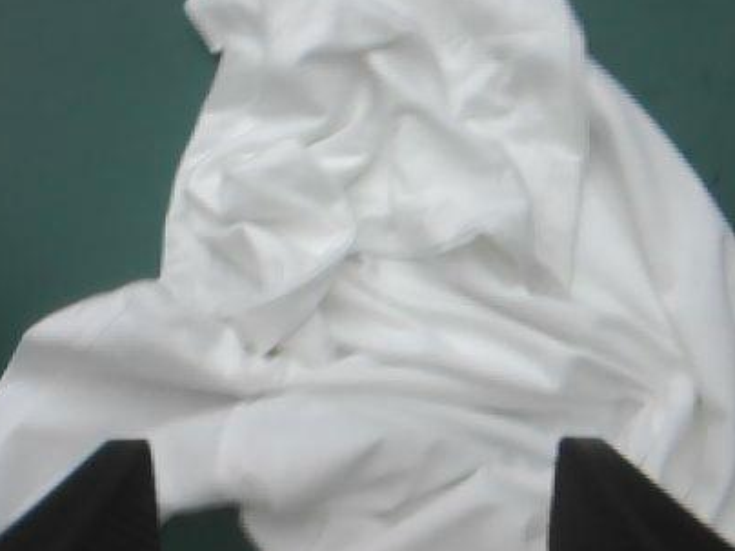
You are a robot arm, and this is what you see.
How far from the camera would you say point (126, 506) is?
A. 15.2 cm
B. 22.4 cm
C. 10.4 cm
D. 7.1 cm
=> C
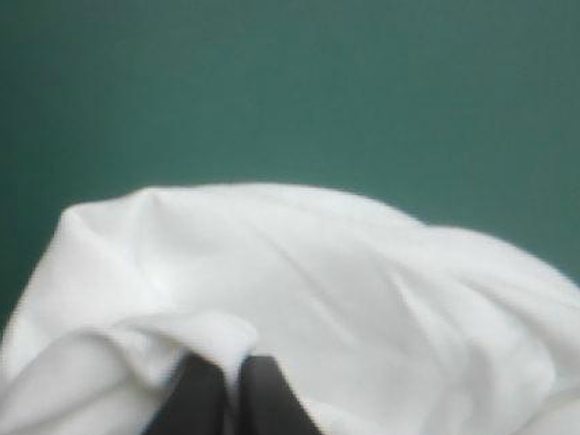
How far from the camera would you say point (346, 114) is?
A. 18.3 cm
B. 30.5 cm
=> A
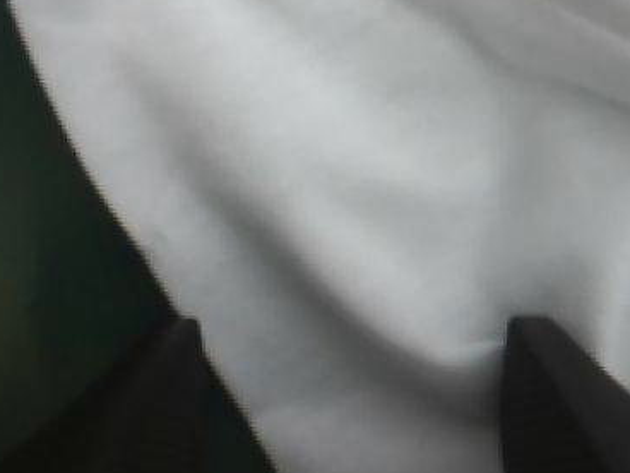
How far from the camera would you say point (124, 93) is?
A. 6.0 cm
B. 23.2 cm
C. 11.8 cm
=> C
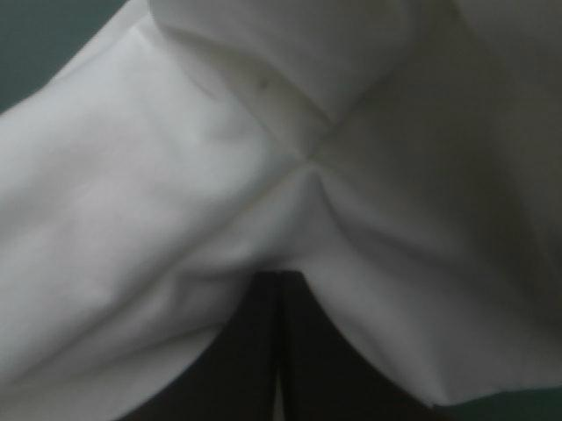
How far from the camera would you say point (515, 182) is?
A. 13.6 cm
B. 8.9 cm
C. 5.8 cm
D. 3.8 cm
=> A
